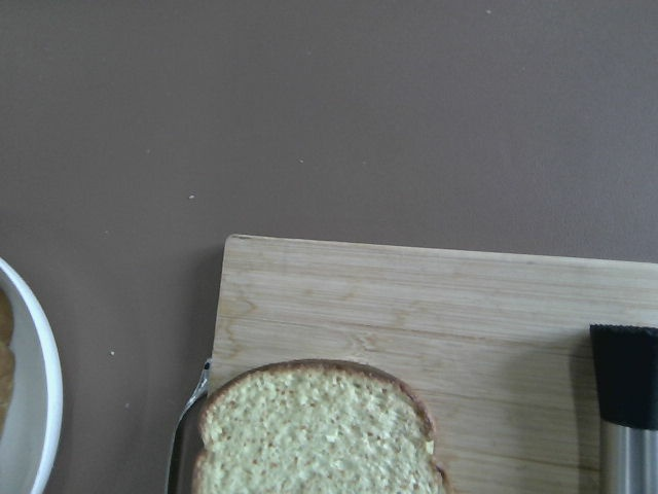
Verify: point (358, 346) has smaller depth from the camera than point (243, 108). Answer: yes
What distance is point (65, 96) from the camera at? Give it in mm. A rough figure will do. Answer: 289 mm
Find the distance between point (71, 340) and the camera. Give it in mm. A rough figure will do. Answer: 267 mm
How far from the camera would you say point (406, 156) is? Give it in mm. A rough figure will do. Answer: 245 mm
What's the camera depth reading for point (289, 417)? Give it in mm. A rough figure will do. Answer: 200 mm
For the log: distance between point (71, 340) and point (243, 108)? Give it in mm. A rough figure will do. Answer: 162 mm
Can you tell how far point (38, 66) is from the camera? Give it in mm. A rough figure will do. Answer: 296 mm
